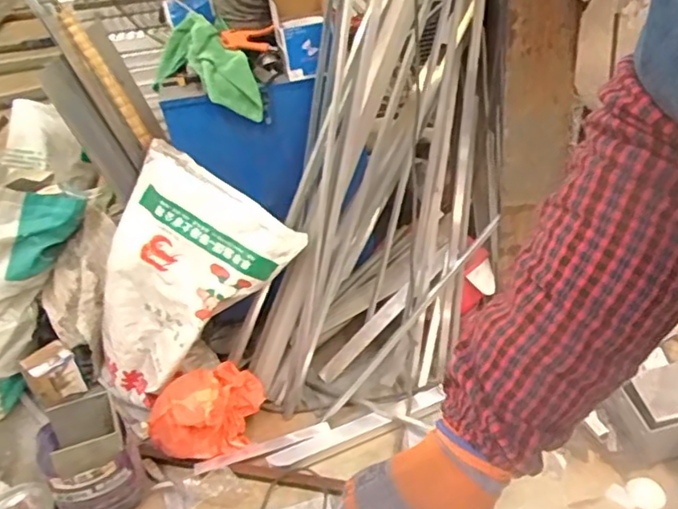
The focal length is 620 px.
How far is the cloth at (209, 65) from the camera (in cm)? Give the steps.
Endpoints: (156, 70), (263, 105)
Physical span ≈ 28.8 cm
Span in pixels = √((263 - 156)² + (105 - 70)²) = 113 px
Depth = focal length × physical span / span in pixels = 620 × 28.8 / 113 = 158.0 cm
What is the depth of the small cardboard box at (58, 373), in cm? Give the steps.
Endpoints: (41, 348), (64, 401)
Physical span ≈ 16.0 cm
Span in pixels = √((64 - 41)² + (401 - 348)²) = 58 px
Depth = focal length × physical span / span in pixels = 620 × 16.0 / 58 = 171.0 cm
